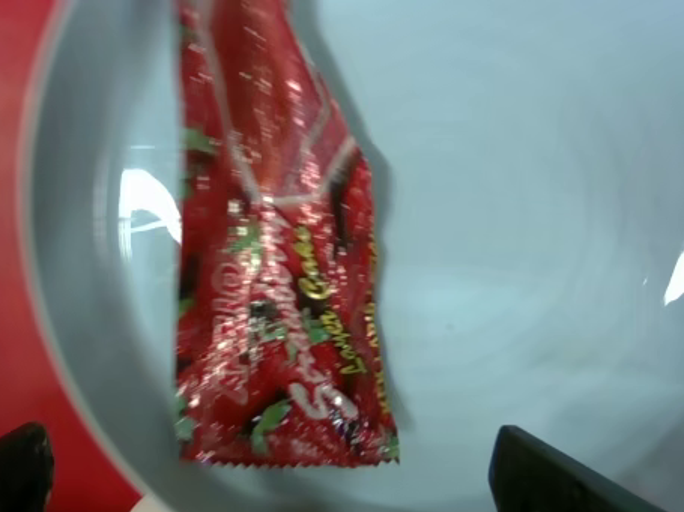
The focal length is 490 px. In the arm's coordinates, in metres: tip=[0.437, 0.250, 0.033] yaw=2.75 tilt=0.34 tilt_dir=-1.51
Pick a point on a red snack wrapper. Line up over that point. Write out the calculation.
Red snack wrapper: at (283, 404)
Where the gripper would land: (285, 399)
Offset right in the image ≈ -0.001 m
Offset up in the image ≈ -0.001 m
Image right, in the arm's axes = (cos(yaw), sin(yaw)) = (cos(2.75), sin(2.75)) = (-0.924, 0.382)
Image up, in the arm's axes = (-sin(yaw), cos(yaw)) = (-0.382, -0.924)
Move = offset right × image right + offset up × image up = -0.001 × (-0.924, 0.382) + (-0.001) × (-0.382, -0.924) = (0.001, 0.001) m
New position = tip + move = (0.437, 0.250) + (0.001, 0.001) = (0.438, 0.251) m
Distance to move = √(0.001² + 0.001²) = 0.001 m
Lined up before the move (within 0.02 m)? 0.001 < 0.02, so yes
